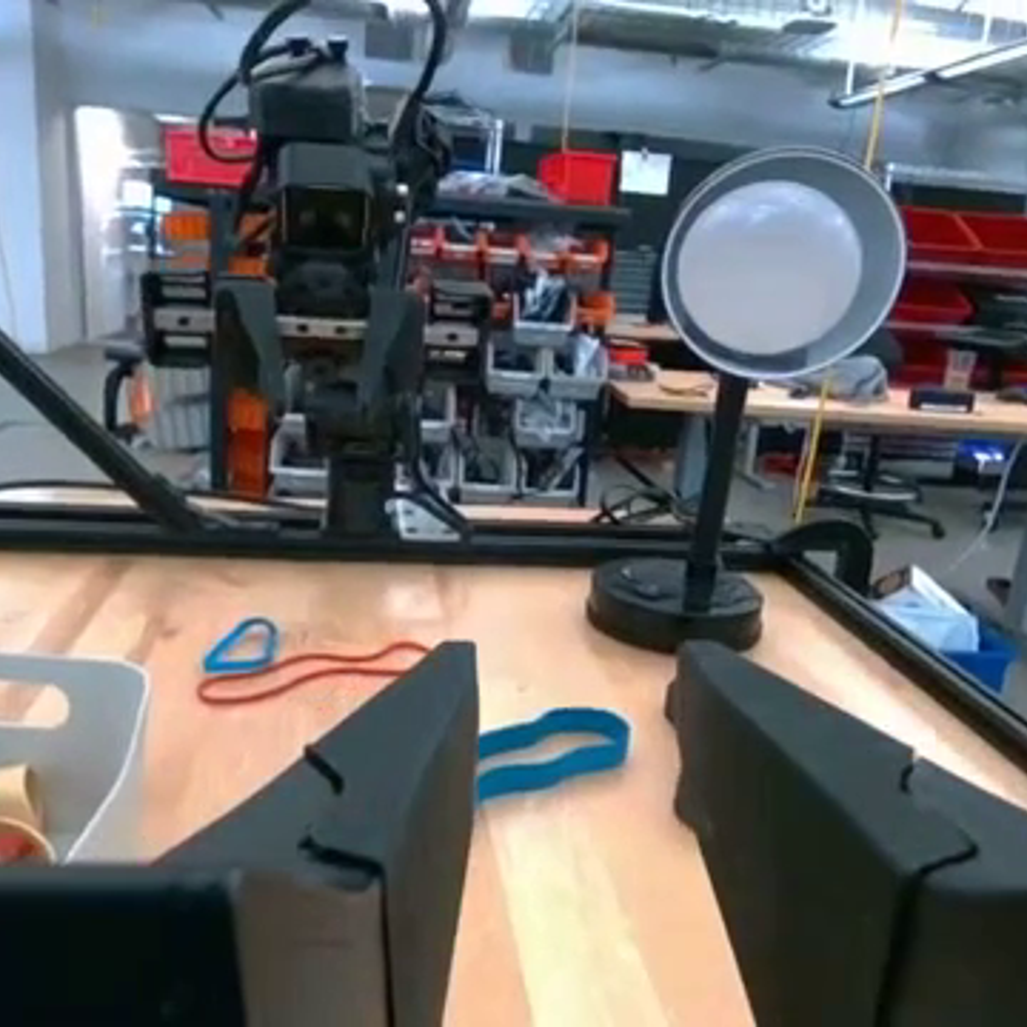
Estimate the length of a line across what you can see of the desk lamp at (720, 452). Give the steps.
True span ≈ 31.9 cm
Endpoints: (655, 649), (821, 151)
Span in pixels = √((821 - 655)² + (649 - 151)²) = 525 px
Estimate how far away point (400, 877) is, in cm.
6.2
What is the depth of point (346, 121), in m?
0.50
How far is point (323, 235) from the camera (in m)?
0.48
